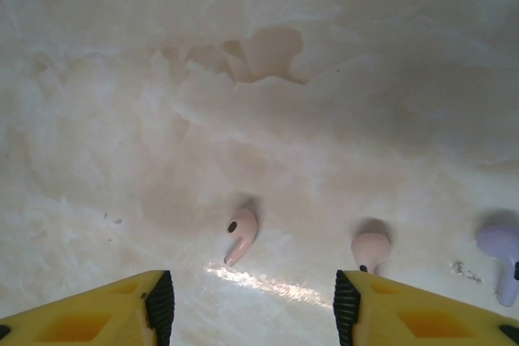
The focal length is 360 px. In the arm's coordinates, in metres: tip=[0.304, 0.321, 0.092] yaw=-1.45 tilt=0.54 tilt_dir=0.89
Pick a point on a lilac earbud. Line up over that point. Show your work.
Lilac earbud: pixel (503, 242)
Spot straight below the gripper: (319, 216)
Offset right in the picture ≈ 0.071 m
Offset up in the picture ≈ -0.002 m
Picture right, in the arm's axes = (cos(yaw), sin(yaw)) = (cos(-1.45), sin(-1.45)) = (0.121, -0.993)
Picture up, in the arm's axes = (-sin(yaw), cos(yaw)) = (0.993, 0.121)
Move = offset right × picture right + offset up × picture up = 0.071 × (0.121, -0.993) + (-0.002) × (0.993, 0.121) = (0.007, -0.071) m
New position = tip + move = (0.304, 0.321) + (0.007, -0.071) = (0.311, 0.250) m
Distance to move = √(0.007² + (-0.071)²) = 0.071 m
Lined up before moving (within 0.02 m)? 0.071 ≥ 0.02, so no
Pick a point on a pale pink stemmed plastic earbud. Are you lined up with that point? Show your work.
Pale pink stemmed plastic earbud: pixel (371, 248)
Spot straight below the gripper: (319, 216)
Offset right in the picture ≈ 0.024 m
Offset up in the picture ≈ -0.011 m
Picture right, in the arm's axes = (cos(yaw), sin(yaw)) = (cos(-1.45), sin(-1.45)) = (0.121, -0.993)
Picture up, in the arm's axes = (-sin(yaw), cos(yaw)) = (0.993, 0.121)
Move = offset right × picture right + offset up × picture up = 0.024 × (0.121, -0.993) + (-0.011) × (0.993, 0.121) = (-0.008, -0.025) m
New position = tip + move = (0.304, 0.321) + (-0.008, -0.025) = (0.296, 0.296) m
Distance to move = √((-0.008)² + (-0.025)²) = 0.026 m
Lined up (within 0.02 m)? 0.026 ≥ 0.02, so no
